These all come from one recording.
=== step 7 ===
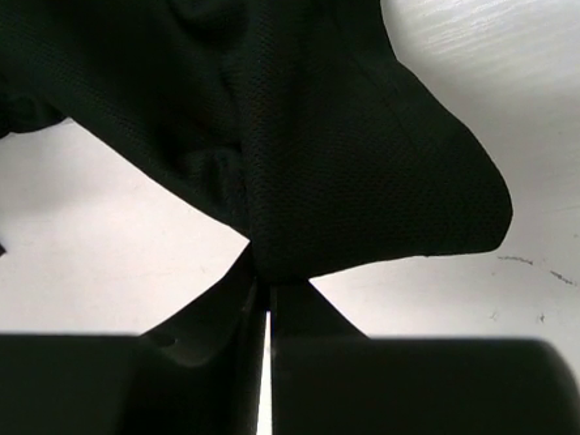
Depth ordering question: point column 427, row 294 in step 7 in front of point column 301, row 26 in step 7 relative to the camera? nope
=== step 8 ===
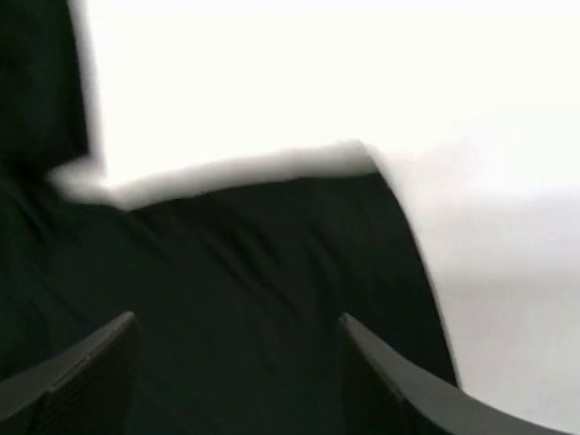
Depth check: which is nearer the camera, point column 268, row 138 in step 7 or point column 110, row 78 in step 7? point column 268, row 138 in step 7
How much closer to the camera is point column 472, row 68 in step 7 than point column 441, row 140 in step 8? 7.2 centimetres
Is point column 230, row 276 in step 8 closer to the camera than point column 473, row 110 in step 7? nope
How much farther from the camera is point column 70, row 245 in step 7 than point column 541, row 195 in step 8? 7.9 centimetres
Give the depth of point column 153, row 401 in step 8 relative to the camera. 36.0 centimetres
